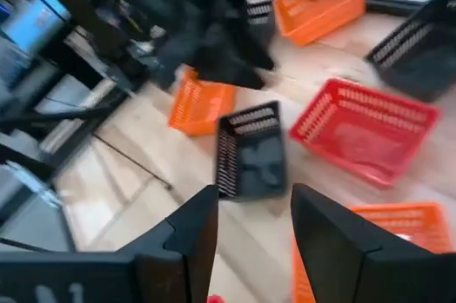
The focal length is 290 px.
Q: If a grasp were aimed at the exact centre of this view, on which side of the red basket at (362, 126) would the gripper close, left or right?
A: left
Q: Which side of the red basket at (362, 126) would you tap to send it away from the middle of the picture, left or right?
A: left
